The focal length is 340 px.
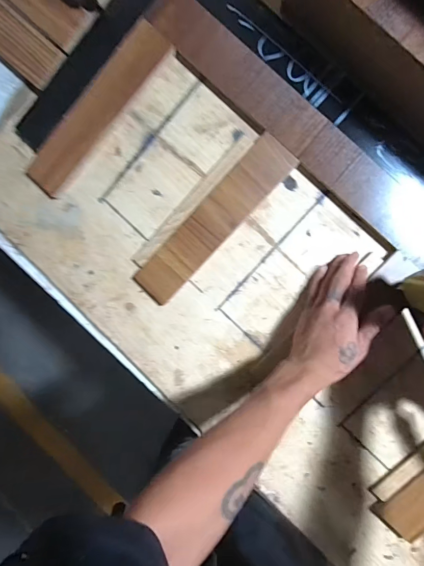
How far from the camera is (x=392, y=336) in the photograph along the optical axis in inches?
18.29

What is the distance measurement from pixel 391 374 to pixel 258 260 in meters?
0.239

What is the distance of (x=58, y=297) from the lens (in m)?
0.542

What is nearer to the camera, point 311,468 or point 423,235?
point 423,235

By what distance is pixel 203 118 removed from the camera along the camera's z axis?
1.590 feet

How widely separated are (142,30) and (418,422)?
2.163ft

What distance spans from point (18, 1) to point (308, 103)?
1.448 ft

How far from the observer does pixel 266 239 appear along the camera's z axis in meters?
0.480

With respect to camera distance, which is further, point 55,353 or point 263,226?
point 55,353

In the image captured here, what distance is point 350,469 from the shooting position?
1.593ft

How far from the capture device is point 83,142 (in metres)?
0.506

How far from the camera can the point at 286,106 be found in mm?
446

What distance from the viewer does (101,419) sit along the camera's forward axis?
4.439 ft

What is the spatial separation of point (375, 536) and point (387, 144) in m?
0.539

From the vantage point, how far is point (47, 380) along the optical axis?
139.7 centimetres

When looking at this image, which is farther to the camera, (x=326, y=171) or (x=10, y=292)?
(x=10, y=292)

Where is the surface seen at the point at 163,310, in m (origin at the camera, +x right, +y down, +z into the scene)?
(-0.072, 0.040, 0.504)

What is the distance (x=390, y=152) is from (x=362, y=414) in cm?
35.3

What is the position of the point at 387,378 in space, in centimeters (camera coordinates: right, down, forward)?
(24.1, 13.1, 47.1)

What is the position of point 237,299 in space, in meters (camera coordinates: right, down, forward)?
(0.036, 0.023, 0.492)

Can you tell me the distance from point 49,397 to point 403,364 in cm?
135.1

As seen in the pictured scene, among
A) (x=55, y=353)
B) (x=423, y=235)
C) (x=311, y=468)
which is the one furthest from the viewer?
(x=55, y=353)

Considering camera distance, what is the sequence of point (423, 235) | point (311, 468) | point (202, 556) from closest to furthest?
point (202, 556)
point (423, 235)
point (311, 468)
